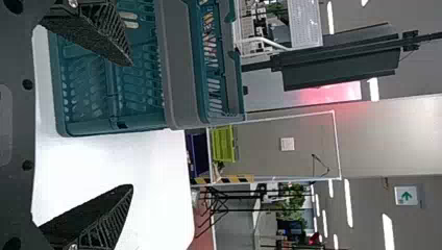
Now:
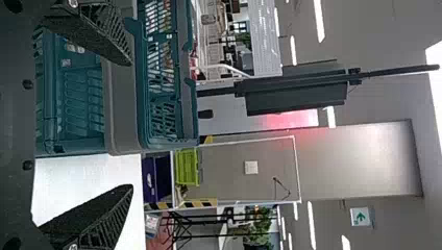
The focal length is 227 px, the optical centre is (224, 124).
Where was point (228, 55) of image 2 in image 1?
[259, 29]
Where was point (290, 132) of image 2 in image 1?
[327, 107]
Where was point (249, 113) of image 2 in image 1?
[287, 87]
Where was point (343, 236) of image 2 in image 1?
[384, 215]
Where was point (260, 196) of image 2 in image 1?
[297, 173]
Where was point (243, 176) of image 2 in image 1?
[279, 153]
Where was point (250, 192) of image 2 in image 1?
[286, 168]
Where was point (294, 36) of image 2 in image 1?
[331, 2]
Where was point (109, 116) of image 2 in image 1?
[168, 90]
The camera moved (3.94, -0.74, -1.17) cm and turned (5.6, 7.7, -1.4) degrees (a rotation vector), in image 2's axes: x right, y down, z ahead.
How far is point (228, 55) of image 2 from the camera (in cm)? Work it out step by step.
In image 1: (259, 29)
Lens distortion: small
Without the rotation = (259, 29) rotated by (-5.6, -7.7, 1.4) degrees = (229, 56)
Parallax in x = 229 - 228 = 1 px, too small to triangulate
Estimated depth: about 921.7 cm
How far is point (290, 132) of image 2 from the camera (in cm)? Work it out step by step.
In image 1: (327, 107)
Lens distortion: small
Without the rotation = (327, 107) rotated by (-5.6, -7.7, 1.4) degrees = (292, 132)
Parallax in x = 292 - 290 = 2 px, too small to triangulate
Estimated depth: about 226.3 cm
